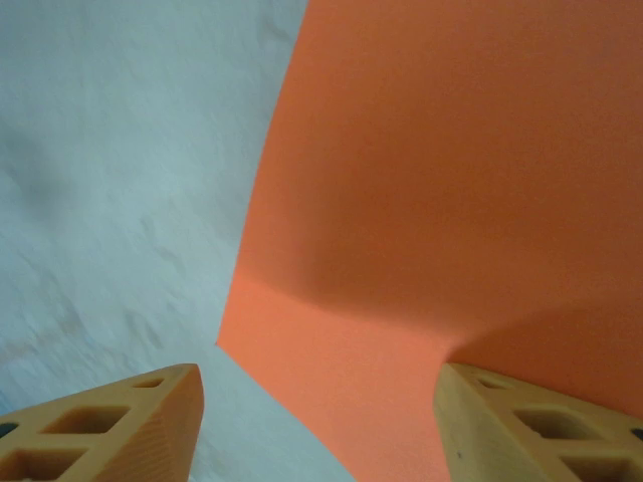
- point (292, 219) observed depth: 10.5 centimetres
- lens-to-point (407, 391) distance: 9.7 centimetres
- more distant of point (339, 279) / point (476, 107): point (339, 279)
- point (262, 194) depth estimate: 10.9 centimetres
